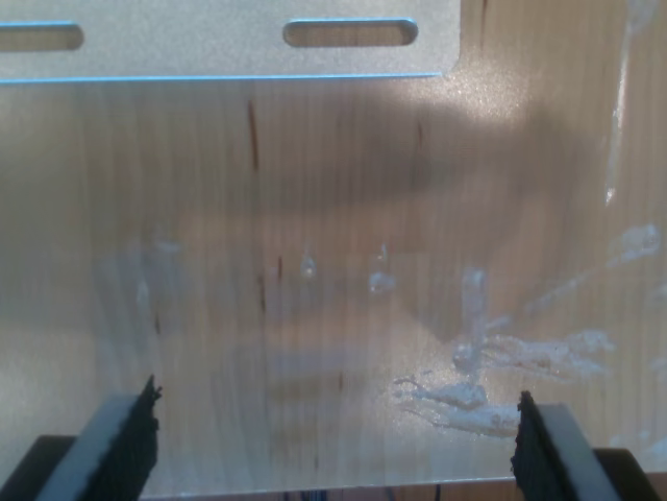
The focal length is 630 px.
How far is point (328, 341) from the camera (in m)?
0.164
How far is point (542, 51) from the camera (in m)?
0.153
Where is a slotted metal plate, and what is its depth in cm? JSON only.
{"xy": [136, 39], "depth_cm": 14.0}
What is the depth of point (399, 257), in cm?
16.1
